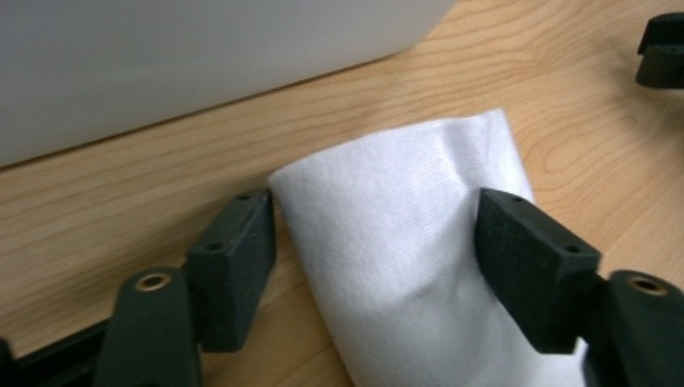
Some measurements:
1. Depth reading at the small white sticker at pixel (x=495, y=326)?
No small white sticker visible
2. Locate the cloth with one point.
(x=387, y=200)
